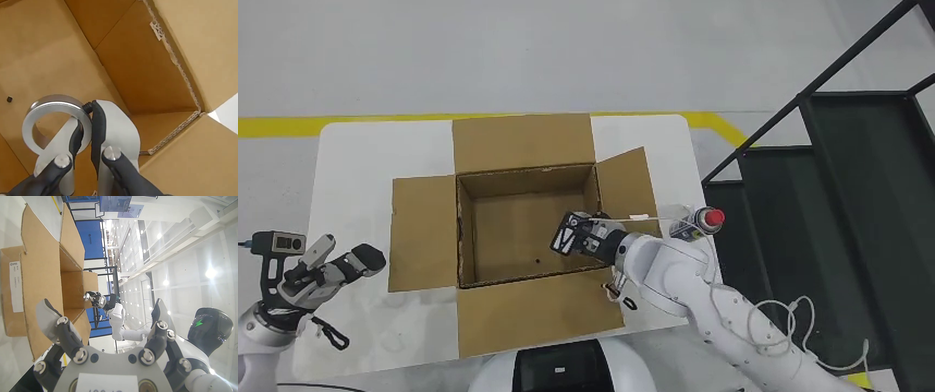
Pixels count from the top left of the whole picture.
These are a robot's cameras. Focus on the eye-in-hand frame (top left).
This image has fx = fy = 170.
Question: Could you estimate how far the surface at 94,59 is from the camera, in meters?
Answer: approx. 0.325 meters

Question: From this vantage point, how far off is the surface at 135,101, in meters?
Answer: approx. 0.311 meters

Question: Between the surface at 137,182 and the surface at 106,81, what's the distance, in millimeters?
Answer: approx. 266 millimeters

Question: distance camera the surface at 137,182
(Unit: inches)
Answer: approx. 3.0 inches

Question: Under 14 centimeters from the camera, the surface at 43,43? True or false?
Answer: false

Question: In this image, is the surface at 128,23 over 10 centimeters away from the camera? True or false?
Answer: true

